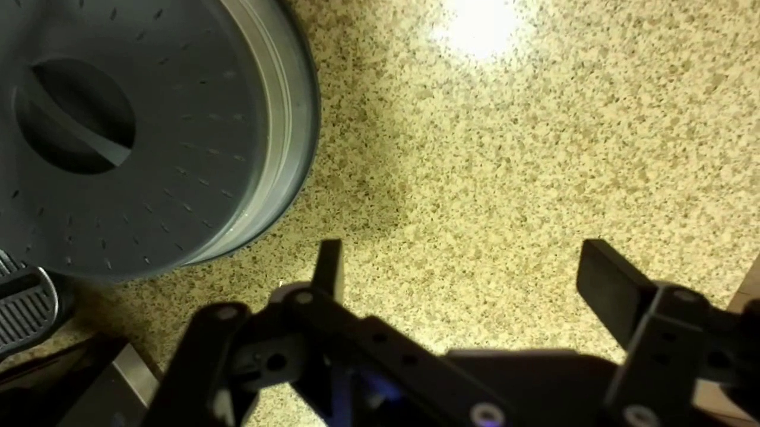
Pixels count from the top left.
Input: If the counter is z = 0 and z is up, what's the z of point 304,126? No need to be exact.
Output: 20mm
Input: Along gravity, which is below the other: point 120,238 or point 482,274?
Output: point 482,274
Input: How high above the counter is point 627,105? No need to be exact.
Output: 0mm
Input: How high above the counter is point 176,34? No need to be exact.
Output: 84mm
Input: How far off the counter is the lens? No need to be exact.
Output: 346mm
